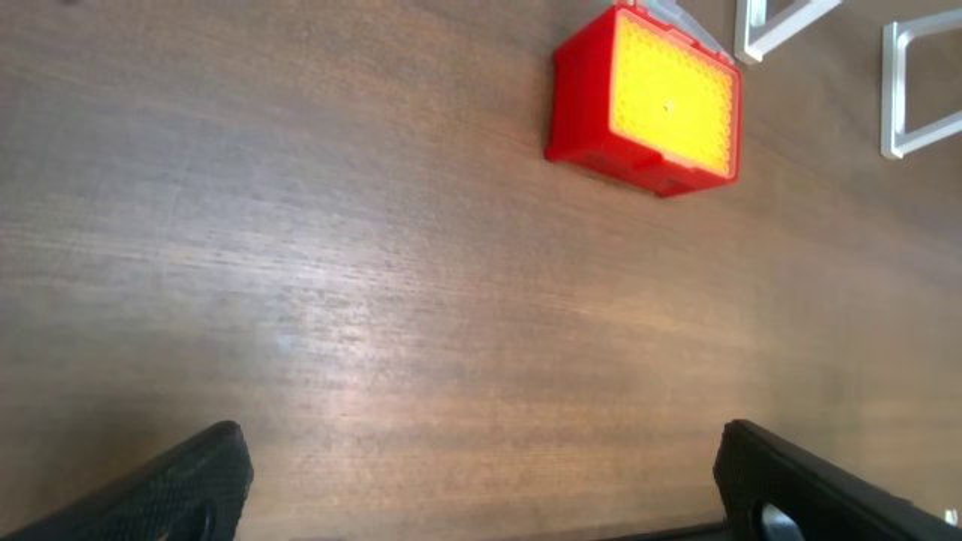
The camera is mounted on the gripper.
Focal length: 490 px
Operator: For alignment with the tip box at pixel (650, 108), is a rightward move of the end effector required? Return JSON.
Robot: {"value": true}
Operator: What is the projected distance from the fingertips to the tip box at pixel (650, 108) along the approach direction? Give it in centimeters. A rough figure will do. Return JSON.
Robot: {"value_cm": 25}
